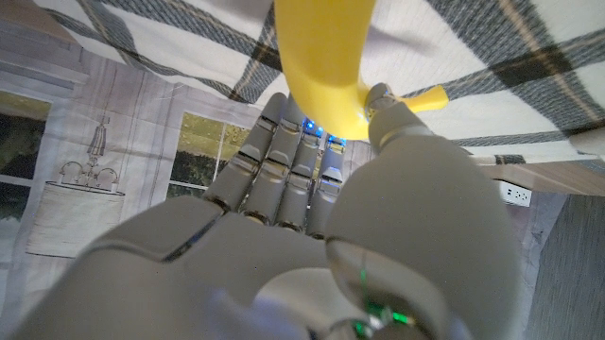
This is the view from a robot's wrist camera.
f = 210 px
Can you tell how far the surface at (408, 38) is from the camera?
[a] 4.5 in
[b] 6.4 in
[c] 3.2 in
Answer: b
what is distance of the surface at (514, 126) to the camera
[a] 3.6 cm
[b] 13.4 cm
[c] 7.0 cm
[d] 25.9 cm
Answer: d
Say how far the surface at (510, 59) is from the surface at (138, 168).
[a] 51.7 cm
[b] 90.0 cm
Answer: a
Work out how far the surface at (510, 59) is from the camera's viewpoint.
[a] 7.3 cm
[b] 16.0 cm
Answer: b
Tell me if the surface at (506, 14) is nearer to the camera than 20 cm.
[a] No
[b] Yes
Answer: b
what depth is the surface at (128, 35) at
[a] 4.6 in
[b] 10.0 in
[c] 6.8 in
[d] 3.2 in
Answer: b
